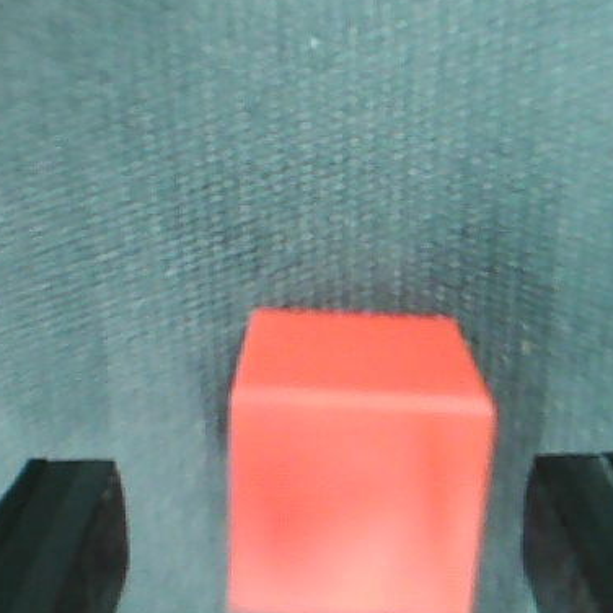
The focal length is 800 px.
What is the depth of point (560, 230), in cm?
13.7
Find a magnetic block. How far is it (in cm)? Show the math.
Position in the image: (361, 414)
Opposite edges: (230, 463), (489, 475)
Size in the image = √((489 − 230)² + (475 − 463)²) = 259 px
Actual size ≈ 3.6 cm
Depth = focal length × actual size ÷ size in the image = 800 × 3.6 ÷ 259 = 11.1 cm
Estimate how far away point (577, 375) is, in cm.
14.4
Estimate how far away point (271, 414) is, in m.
0.111
